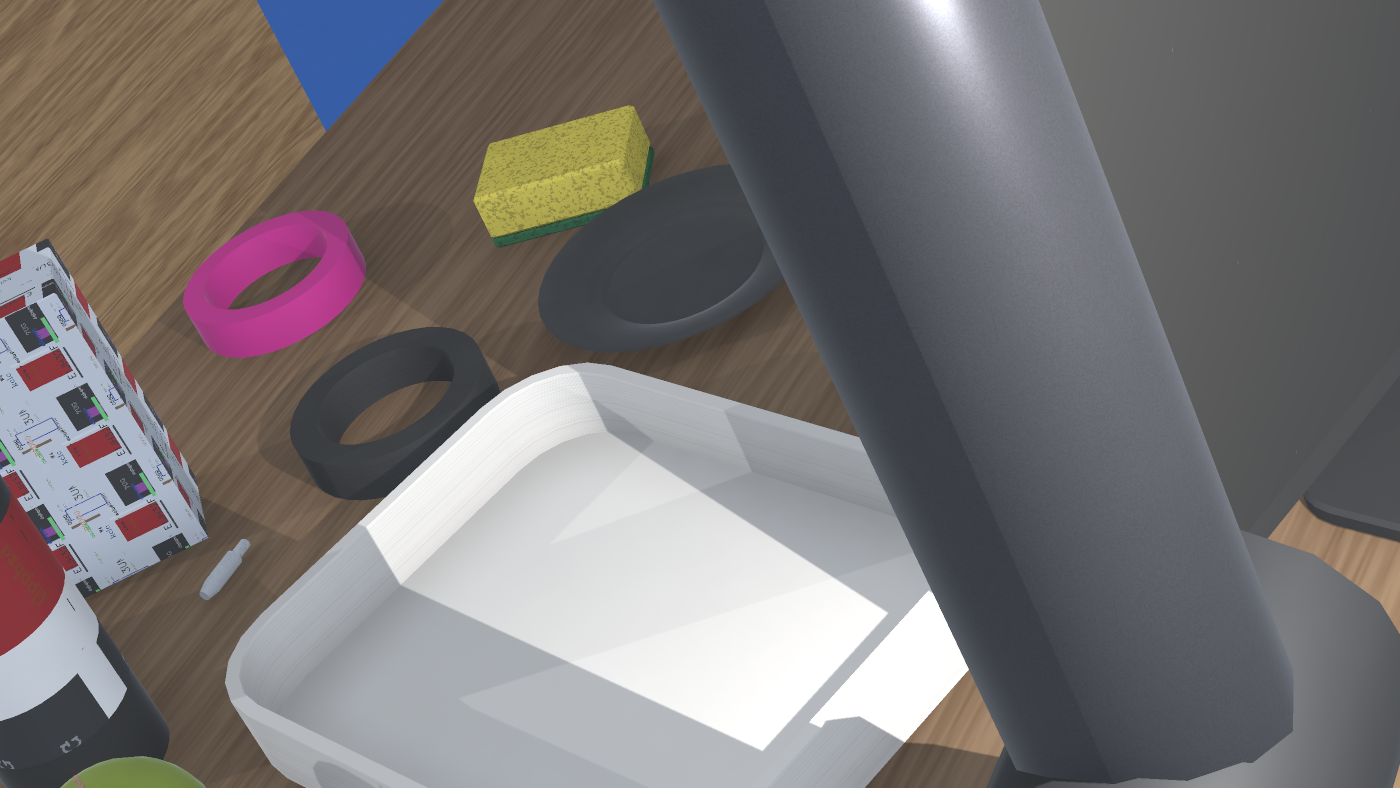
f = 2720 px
From where the picture was taken, the box at x=84, y=433 is about 4.3 feet away.
The distance between the camera and the tray at x=606, y=607 comes out to 4.0 feet.
The distance between the lens and the plug at x=224, y=570 is 4.4 feet.
